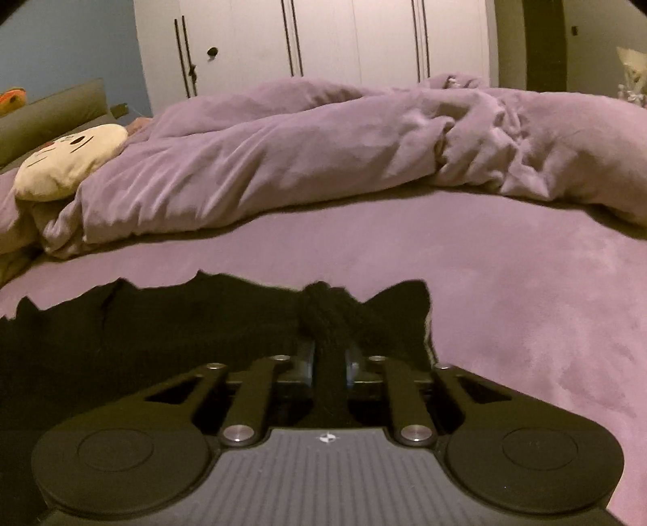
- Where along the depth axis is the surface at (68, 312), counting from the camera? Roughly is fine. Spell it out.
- two hundred sixty-five millimetres
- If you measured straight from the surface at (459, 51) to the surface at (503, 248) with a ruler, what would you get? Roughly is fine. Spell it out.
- one thousand eight hundred thirty-eight millimetres
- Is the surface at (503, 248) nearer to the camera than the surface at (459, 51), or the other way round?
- the surface at (503, 248)
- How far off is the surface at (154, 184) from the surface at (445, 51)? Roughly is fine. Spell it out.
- one thousand eight hundred seventy-two millimetres
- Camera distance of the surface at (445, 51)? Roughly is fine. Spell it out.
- one thousand three hundred ninety-five millimetres
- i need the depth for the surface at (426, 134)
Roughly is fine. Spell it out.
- three hundred eighty-six millimetres
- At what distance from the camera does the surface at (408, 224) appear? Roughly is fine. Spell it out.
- three hundred sixty-five millimetres
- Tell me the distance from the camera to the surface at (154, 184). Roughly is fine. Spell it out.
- four hundred fifteen millimetres
